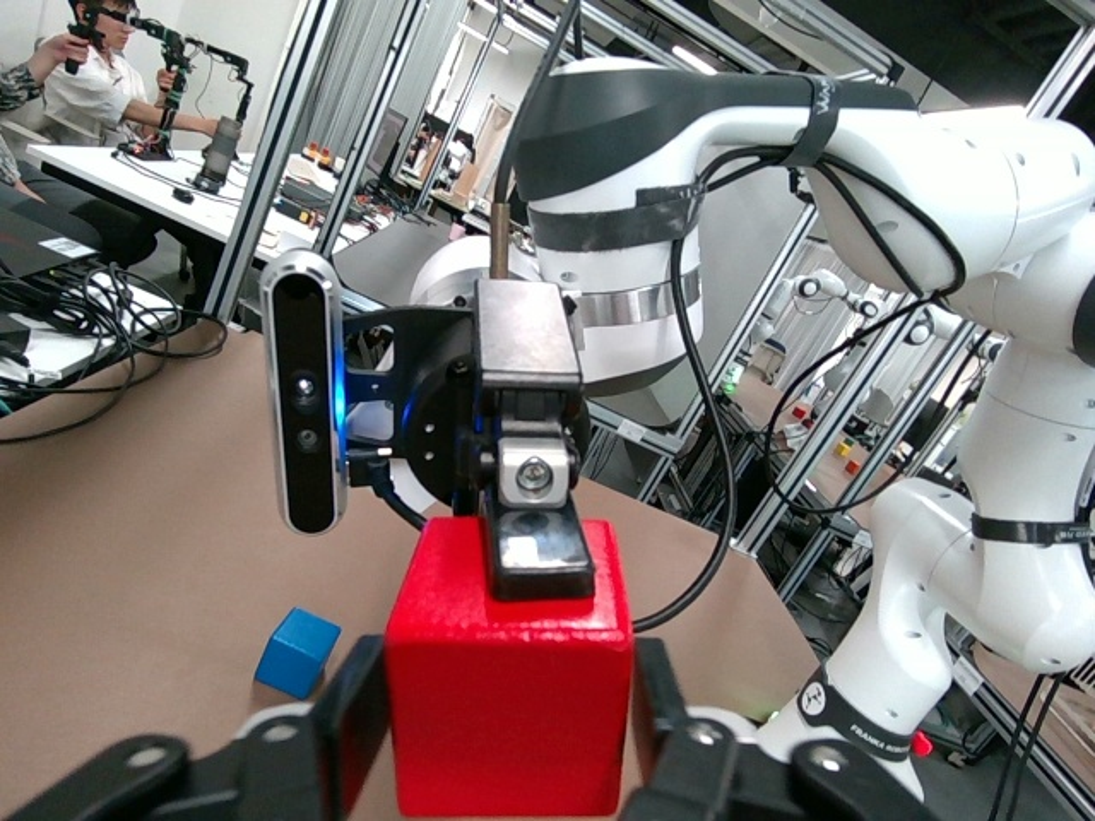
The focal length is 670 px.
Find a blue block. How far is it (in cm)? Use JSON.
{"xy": [300, 647], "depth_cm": 57.8}
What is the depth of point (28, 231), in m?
1.041
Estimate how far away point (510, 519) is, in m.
0.150
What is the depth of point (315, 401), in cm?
21.7
